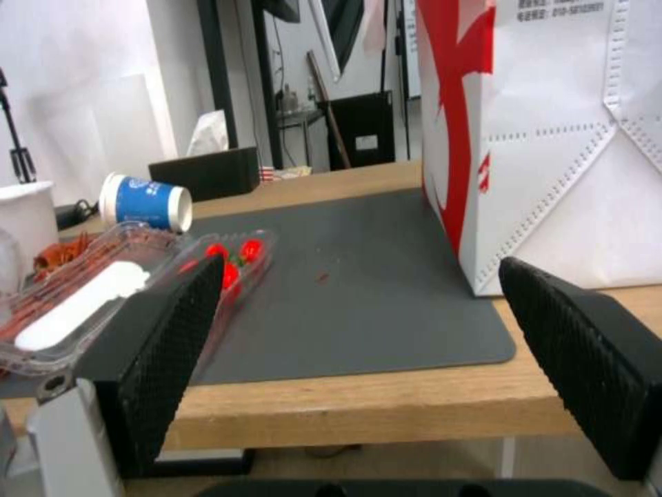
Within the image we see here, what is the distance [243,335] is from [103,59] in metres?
0.820

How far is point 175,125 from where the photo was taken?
851 millimetres

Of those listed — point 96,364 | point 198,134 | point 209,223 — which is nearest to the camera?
point 96,364

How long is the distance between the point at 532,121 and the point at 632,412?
0.652ft

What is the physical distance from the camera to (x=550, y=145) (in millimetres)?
230

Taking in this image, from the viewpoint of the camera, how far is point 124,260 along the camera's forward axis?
0.385 m

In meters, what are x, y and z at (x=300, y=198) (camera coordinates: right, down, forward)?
(-0.063, -0.073, 0.655)

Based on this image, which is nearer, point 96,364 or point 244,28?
point 96,364

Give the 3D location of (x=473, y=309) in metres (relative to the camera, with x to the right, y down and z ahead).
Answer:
(0.108, 0.035, 0.257)

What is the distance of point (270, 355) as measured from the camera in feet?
0.836

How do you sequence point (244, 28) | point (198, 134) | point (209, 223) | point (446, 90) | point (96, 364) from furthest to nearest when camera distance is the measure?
point (244, 28) > point (198, 134) > point (209, 223) > point (446, 90) > point (96, 364)

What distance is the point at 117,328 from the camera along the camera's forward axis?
0.264ft

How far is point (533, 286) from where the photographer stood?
0.096 m

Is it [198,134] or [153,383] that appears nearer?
[153,383]

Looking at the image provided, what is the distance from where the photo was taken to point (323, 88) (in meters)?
2.669

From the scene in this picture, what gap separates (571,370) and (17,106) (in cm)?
121.7

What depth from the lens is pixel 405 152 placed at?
2.805 m

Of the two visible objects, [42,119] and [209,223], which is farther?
[42,119]

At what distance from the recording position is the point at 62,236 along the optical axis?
70.7 centimetres

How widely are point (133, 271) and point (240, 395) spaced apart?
8.56 inches

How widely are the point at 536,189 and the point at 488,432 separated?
13.3 cm

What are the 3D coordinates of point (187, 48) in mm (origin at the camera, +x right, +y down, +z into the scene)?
(-393, -407, 907)

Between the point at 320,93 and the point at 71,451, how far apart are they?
2.782 metres
